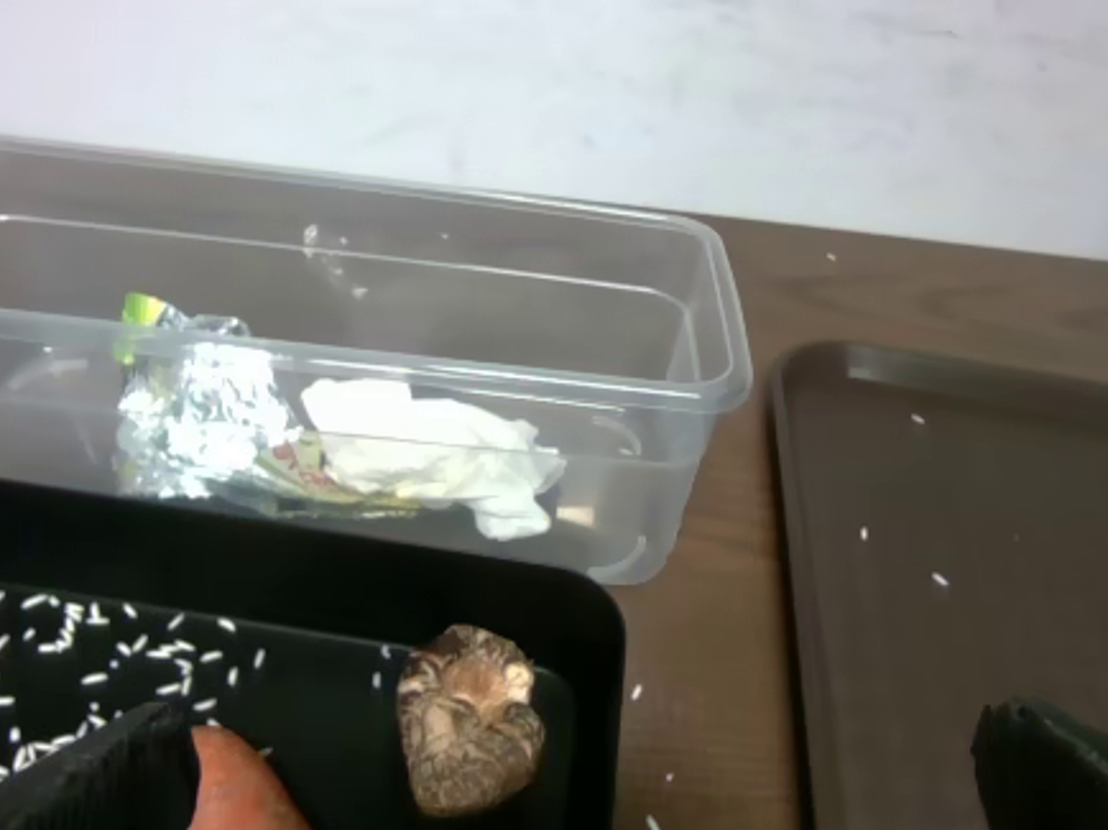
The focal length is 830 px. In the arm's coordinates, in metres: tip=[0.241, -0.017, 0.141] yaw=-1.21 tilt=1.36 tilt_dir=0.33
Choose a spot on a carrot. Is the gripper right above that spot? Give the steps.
Carrot: pixel (256, 818)
Where the gripper would land: below the picture
Offset right in the picture ~ -0.065 m
Offset up in the picture ~ 0.050 m
Picture right, in the arm's axes = (cos(yaw), sin(yaw)) = (cos(-1.21), sin(-1.21)) = (0.353, -0.936)
Picture up, in the arm's axes = (-sin(yaw), cos(yaw)) = (0.936, 0.353)
Move = offset right * picture right + offset up * picture up = -0.065 * (0.353, -0.936) + 0.050 * (0.936, 0.353) = (0.024, 0.078) m
Target = tip + move = (0.241, -0.017) + (0.024, 0.078) = (0.265, 0.061) m
Distance to move = sqrt(0.024**2 + 0.078**2) = 0.082 m
Lined up (within 0.02 m)? 0.082 >= 0.02, so no
